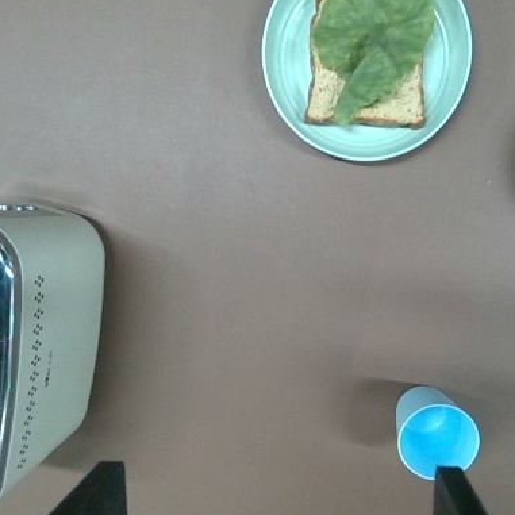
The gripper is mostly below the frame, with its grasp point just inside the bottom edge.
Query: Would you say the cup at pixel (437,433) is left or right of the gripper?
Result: Going by the photo, right.
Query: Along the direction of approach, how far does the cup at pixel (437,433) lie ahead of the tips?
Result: Something like 38.5cm.
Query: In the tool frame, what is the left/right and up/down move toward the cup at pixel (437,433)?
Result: It's 14.1cm right and 11.8cm down.
